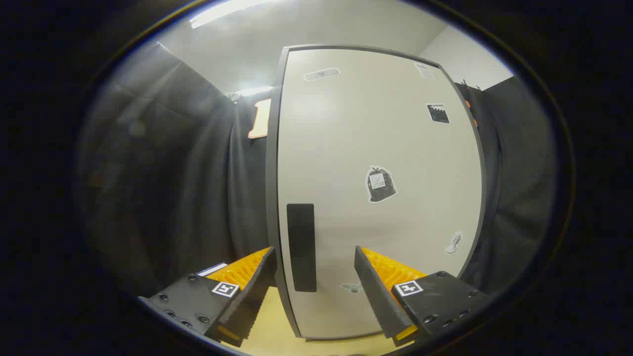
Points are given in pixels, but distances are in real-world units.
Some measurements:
How much distance lies between the spot at (278, 182) and the spot at (230, 223), point to point? Roughly is fine. -> 74 centimetres
If I'm looking through this camera, how far away is the spot at (230, 223)? Roughly is fine. -> 78 centimetres
Does the spot at (195, 214) appear closer to the camera than the spot at (395, 133) in this picture? (yes/no) -> no
How much is the distance from the spot at (195, 214) to the spot at (255, 211)? Roughly is fine. -> 33 centimetres
Hey, which is nearer the camera, the spot at (255, 211) or the spot at (278, 182)? -> the spot at (278, 182)
